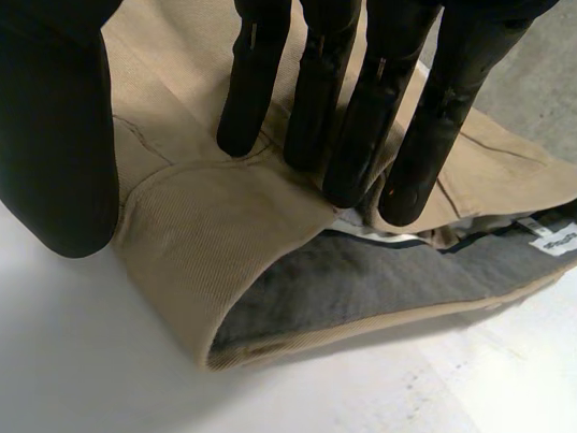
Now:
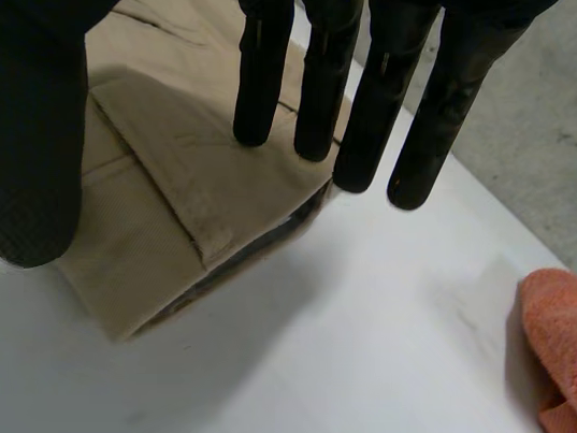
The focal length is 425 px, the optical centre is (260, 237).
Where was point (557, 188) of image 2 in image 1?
out of view
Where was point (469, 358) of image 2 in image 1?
out of view
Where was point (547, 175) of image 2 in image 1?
out of view
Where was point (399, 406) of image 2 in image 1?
out of view
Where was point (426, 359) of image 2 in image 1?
out of view
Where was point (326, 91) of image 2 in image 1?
moved
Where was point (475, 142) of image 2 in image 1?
out of view
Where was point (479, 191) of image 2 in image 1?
out of view
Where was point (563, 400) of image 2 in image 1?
out of view
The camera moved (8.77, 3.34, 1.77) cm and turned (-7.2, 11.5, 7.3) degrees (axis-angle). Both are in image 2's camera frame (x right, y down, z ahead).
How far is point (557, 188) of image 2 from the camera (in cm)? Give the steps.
Match in image 1: out of view, so can't triangulate
Depth ≈ 54.7 cm
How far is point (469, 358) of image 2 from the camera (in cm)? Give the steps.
Match in image 1: out of view, so can't triangulate
Depth ≈ 24.0 cm
